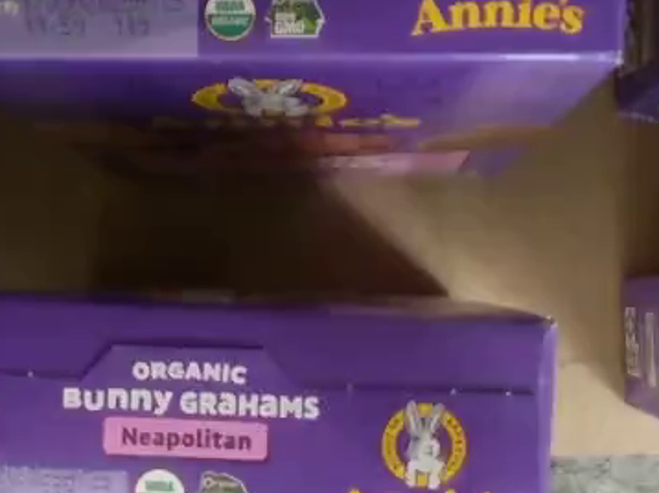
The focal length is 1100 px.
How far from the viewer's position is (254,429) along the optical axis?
0.208m

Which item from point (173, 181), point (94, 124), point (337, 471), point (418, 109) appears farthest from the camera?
point (173, 181)

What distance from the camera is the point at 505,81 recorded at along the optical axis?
0.231 meters

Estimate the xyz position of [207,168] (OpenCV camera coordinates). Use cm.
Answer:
(-4.0, -2.6, 36.3)

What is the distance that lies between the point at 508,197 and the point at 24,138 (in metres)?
0.184

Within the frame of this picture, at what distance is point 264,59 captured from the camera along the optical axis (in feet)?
0.711

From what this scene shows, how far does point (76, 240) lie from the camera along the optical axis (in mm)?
421

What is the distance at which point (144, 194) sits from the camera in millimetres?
420

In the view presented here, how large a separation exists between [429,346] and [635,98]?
0.667 feet

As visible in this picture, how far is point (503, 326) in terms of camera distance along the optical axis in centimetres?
21.2

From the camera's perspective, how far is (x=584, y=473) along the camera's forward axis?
47.5 cm

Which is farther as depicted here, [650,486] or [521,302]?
[650,486]

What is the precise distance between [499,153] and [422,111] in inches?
3.21

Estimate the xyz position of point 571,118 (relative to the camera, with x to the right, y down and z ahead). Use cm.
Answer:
(8.7, -4.6, 41.2)

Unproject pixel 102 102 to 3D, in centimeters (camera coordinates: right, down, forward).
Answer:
(-5.2, -3.3, 25.4)

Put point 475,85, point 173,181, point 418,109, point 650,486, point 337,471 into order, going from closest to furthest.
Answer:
point 337,471 → point 475,85 → point 418,109 → point 173,181 → point 650,486

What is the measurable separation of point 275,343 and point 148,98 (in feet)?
0.230

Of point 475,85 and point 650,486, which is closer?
point 475,85

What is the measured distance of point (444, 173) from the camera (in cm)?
39.7

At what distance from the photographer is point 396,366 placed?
21.0 centimetres

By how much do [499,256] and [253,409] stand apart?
218 mm

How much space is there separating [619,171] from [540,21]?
20.7 cm

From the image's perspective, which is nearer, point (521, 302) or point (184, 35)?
point (184, 35)
